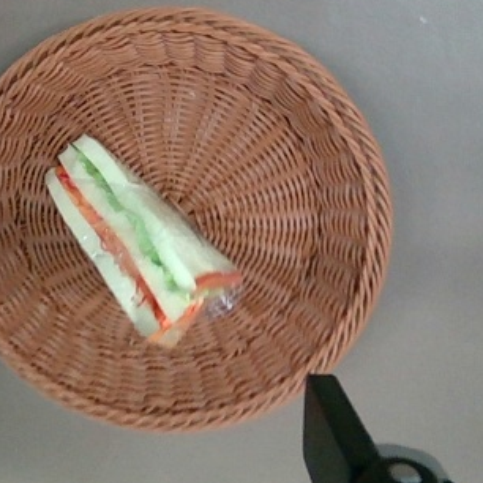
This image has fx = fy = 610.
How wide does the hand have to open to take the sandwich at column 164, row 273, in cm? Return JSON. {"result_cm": 6.4}
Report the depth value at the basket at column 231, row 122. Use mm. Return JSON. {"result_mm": 419}
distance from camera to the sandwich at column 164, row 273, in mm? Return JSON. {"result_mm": 346}
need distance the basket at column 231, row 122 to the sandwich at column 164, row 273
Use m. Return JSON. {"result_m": 0.127}
